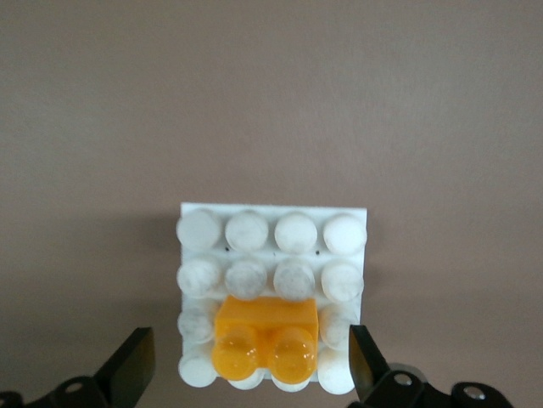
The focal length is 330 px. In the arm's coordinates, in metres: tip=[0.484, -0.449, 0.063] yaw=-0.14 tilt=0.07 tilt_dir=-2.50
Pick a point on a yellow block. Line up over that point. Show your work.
Yellow block: pixel (267, 336)
Spot straight below the gripper: (259, 303)
Gap right in the image ~ 0.006 m
Gap up in the image ~ -0.012 m
Image right, in the arm's axes = (cos(yaw), sin(yaw)) = (cos(-0.14), sin(-0.14)) = (0.990, -0.140)
Image up, in the arm's axes = (-sin(yaw), cos(yaw)) = (0.140, 0.990)
Move = gap right * image right + gap up * image up = 0.006 * (0.990, -0.140) + (-0.012) * (0.140, 0.990) = (0.004, -0.013) m
New position = tip + move = (0.484, -0.449) + (0.004, -0.013) = (0.488, -0.462) m
Length of the move = sqrt(0.004**2 + (-0.013)**2) = 0.014 m
Already lined up (within 0.02 m)? 0.014 < 0.02, so yes
